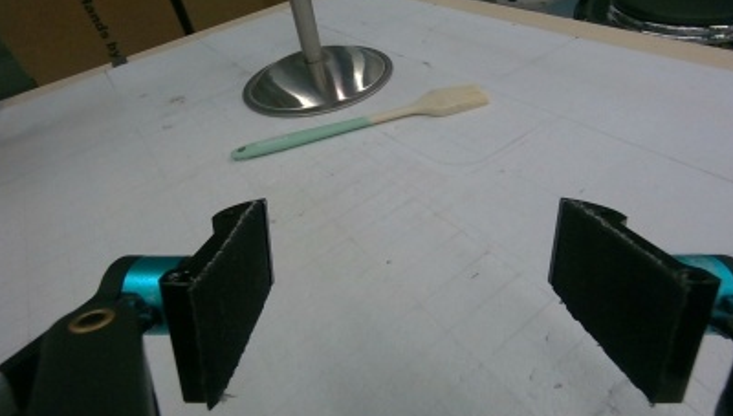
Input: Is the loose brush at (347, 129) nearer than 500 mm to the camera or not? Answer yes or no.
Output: yes
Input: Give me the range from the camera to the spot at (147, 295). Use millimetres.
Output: 72 mm
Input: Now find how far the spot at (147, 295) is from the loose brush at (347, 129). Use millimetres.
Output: 251 mm
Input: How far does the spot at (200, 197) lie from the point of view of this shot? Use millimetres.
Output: 278 mm
